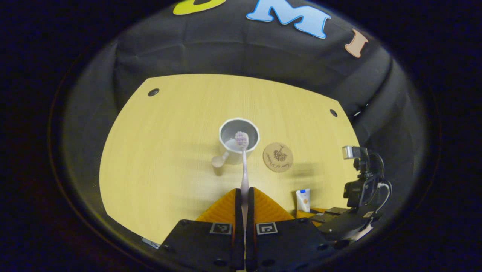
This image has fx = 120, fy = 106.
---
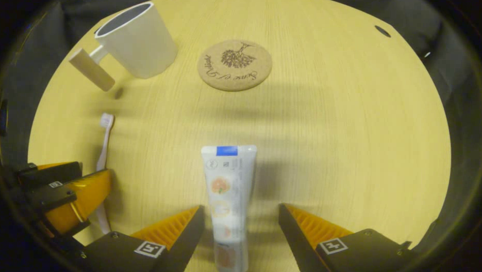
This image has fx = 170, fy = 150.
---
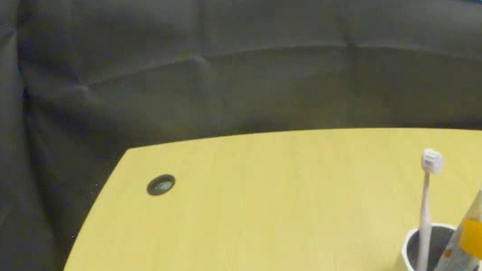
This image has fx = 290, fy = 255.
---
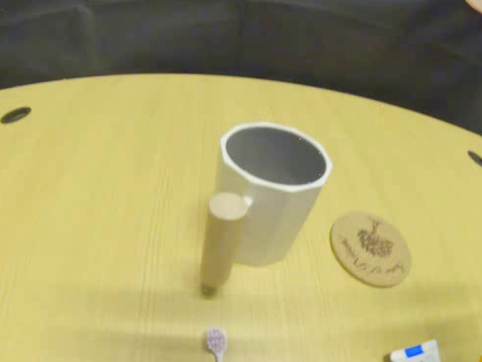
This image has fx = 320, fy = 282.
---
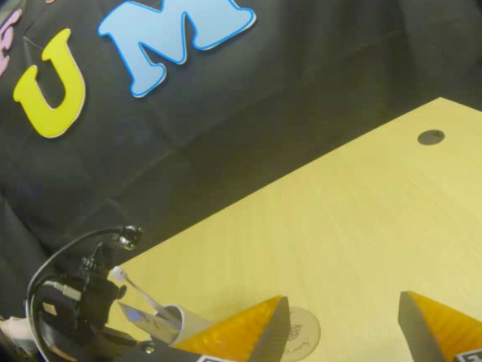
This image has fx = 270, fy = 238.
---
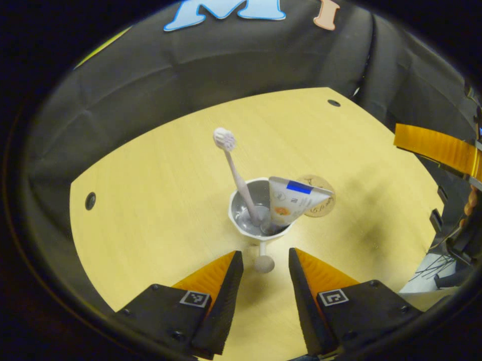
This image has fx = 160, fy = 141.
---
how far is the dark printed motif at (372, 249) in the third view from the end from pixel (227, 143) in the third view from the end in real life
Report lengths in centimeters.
Around 19.0 centimeters

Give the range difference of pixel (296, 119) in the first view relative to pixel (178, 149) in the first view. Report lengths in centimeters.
Around 12.4 centimeters

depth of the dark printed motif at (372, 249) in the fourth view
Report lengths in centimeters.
Around 29.7 centimeters

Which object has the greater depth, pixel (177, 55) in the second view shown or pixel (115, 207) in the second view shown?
Pixel (177, 55) in the second view shown

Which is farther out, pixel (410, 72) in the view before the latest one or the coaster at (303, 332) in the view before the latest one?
Pixel (410, 72) in the view before the latest one

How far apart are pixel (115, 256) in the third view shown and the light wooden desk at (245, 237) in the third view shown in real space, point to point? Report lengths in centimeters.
Around 23.8 centimeters

